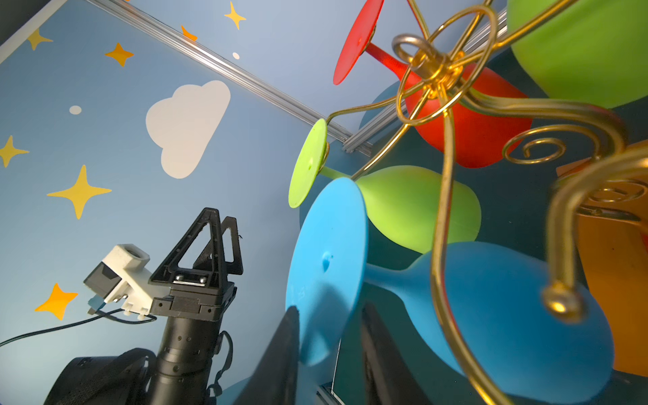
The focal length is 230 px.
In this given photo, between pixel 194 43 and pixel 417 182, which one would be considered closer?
pixel 417 182

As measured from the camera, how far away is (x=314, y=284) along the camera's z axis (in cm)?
11.1

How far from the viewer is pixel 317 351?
81mm

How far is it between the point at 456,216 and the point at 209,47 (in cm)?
76.8

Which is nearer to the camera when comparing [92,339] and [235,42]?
[92,339]

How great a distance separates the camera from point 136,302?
25.2 centimetres

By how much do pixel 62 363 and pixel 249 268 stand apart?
36.2 centimetres

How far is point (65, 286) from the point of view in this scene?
0.462 m

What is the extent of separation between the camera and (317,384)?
2.071 feet

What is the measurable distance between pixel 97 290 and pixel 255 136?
0.539 meters

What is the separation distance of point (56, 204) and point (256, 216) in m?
0.414

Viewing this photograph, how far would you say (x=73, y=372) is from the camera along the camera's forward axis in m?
0.209

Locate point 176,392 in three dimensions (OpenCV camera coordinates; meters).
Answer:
(-0.149, 0.193, 0.227)

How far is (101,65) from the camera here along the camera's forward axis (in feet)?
1.890

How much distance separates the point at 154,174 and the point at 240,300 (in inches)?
14.61

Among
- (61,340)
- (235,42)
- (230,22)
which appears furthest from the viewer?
(235,42)

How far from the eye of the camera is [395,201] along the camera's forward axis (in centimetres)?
20.3

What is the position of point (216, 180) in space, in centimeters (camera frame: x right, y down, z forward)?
(-30.7, -1.3, 63.6)

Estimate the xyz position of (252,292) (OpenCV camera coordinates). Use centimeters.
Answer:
(-19.9, 27.0, 61.1)

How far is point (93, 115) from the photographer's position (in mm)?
546

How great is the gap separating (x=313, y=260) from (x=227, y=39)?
709mm

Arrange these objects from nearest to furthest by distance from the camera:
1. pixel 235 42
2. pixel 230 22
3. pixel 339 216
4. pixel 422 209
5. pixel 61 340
pixel 339 216 → pixel 422 209 → pixel 61 340 → pixel 230 22 → pixel 235 42
